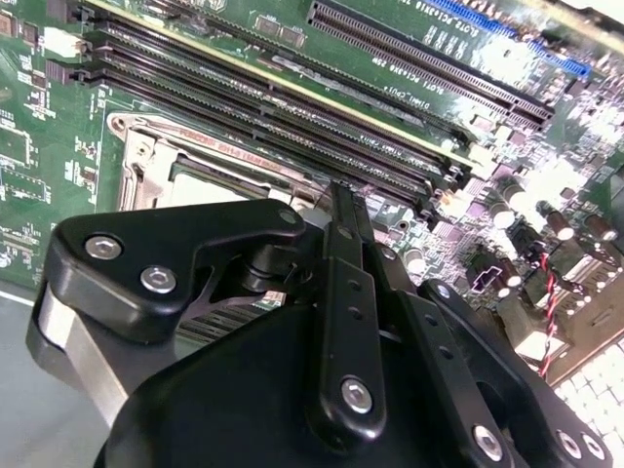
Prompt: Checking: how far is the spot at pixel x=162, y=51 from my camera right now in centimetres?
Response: Approx. 13.6cm.

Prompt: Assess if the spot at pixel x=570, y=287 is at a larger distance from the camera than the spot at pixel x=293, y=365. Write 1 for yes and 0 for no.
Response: 1

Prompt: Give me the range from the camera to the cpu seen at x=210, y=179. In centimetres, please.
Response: Approx. 16.1cm.

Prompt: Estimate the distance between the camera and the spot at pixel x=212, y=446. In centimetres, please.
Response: Approx. 5.4cm.

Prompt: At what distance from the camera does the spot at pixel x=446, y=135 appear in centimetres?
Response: Approx. 13.9cm.

